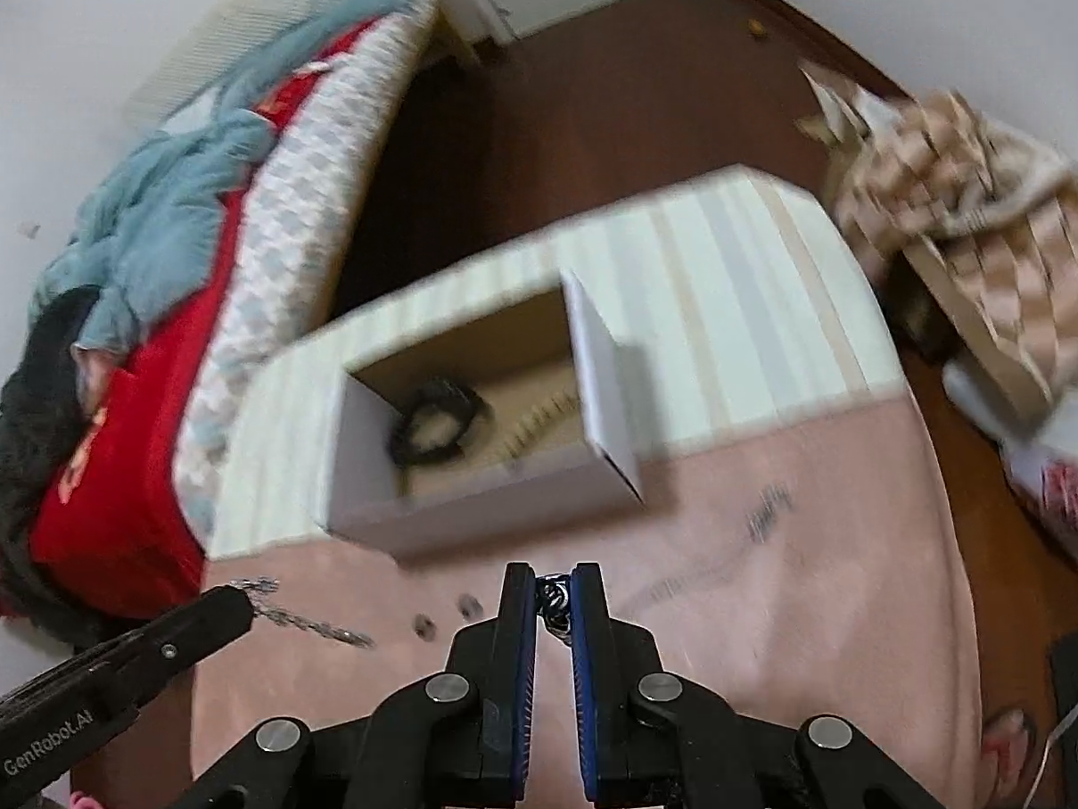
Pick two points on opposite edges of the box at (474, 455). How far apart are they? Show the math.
True span ≈ 13.6 cm
Edge pixels: (447, 329), (492, 536)
Span in pixels = √((492 - 447)² + (536 - 329)²) = 212 px
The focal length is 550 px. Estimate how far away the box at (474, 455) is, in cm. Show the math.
Distance from the camera = focal length · true span / span in pixels = 550 · 13.6 / 212 = 35.3 cm
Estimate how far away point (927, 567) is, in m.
0.222
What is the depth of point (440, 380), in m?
0.373
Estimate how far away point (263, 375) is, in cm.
55.0
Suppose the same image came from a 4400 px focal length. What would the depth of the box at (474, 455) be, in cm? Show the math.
Distance from the camera = focal length · true span / span in pixels = 4400 · 13.6 / 212 = 282.3 cm
